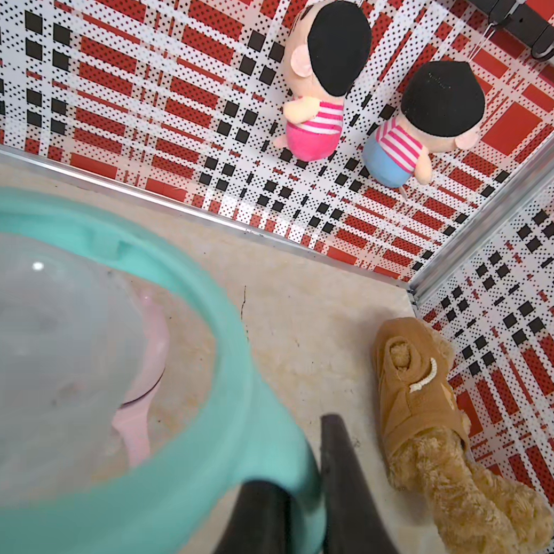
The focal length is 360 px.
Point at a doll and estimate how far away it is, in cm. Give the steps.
Pixel: (329, 39)
Edges: (282, 66), (349, 89)
Apparent size = √((349 − 282)² + (89 − 66)²) = 71 px
Physical size ≈ 8.3 cm
Depth = focal length × physical size ÷ apparent size = 360 × 8.3 ÷ 71 = 42.1 cm
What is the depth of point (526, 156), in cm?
62.9
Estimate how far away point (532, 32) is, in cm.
45.3
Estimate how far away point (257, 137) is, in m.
0.58
